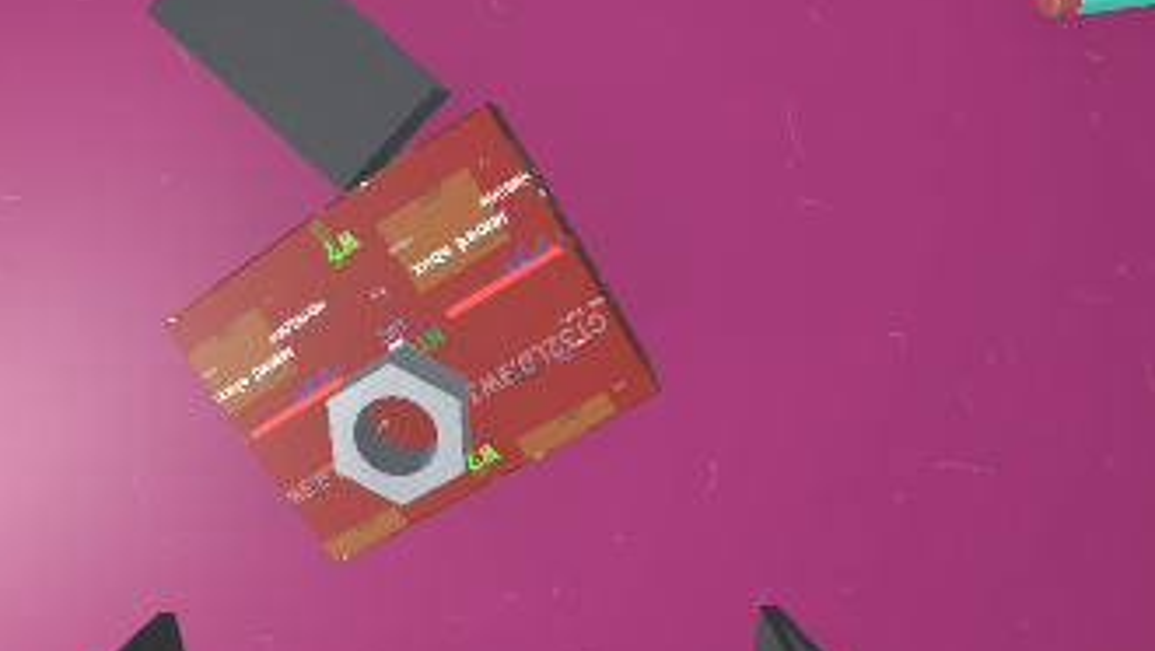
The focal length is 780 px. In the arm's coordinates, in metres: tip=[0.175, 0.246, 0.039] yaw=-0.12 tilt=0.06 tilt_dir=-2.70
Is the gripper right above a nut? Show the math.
Nut: pixel (393, 460)
Spot straight below the gripper: (494, 452)
Gap right in the image ≈ -0.018 m
Gap up in the image ≈ 0.013 m
Image right, in the arm's axes = (cos(yaw), sin(yaw)) = (cos(-0.12), sin(-0.12)) = (0.993, -0.120)
Image up, in the arm's axes = (-sin(yaw), cos(yaw)) = (0.120, 0.993)
Move = gap right × image right + gap up × image up = -0.018 × (0.993, -0.120) + 0.013 × (0.120, 0.993) = (-0.016, 0.015) m
Goal = tip + move = (0.175, 0.246) + (-0.016, 0.015) = (0.159, 0.261) m
Distance to move = √((-0.016)² + 0.015²) = 0.022 m
Lined up (within 0.02 m)? 0.022 ≥ 0.02, so no
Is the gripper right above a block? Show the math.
Block: pixel (295, 50)
Spot straight below the gripper: (494, 452)
Gap right in the image ≈ -0.035 m
Gap up in the image ≈ 0.096 m
Image right, in the arm's axes = (cos(yaw), sin(yaw)) = (cos(-0.12), sin(-0.12)) = (0.993, -0.120)
Image up, in the arm's axes = (-sin(yaw), cos(yaw)) = (0.120, 0.993)
Move = gap right × image right + gap up × image up = -0.035 × (0.993, -0.120) + 0.096 × (0.120, 0.993) = (-0.023, 0.100) m
Goal = tip + move = (0.175, 0.246) + (-0.023, 0.100) = (0.152, 0.346) m
Distance to move = √((-0.023)² + 0.100²) = 0.103 m
Lined up (within 0.02 m)? 0.103 ≥ 0.02, so no
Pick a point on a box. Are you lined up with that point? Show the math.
Box: pixel (428, 288)
Spot straight below the gripper: (494, 452)
Gap right in the image ≈ -0.010 m
Gap up in the image ≈ 0.047 m
Image right, in the arm's axes = (cos(yaw), sin(yaw)) = (cos(-0.12), sin(-0.12)) = (0.993, -0.120)
Image up, in the arm's axes = (-sin(yaw), cos(yaw)) = (0.120, 0.993)
Move = gap right × image right + gap up × image up = -0.010 × (0.993, -0.120) + 0.047 × (0.120, 0.993) = (-0.004, 0.048) m
Goal = tip + move = (0.175, 0.246) + (-0.004, 0.048) = (0.171, 0.294) m
Distance to move = √((-0.004)² + 0.048²) = 0.048 m
Lined up (within 0.02 m)? 0.048 ≥ 0.02, so no
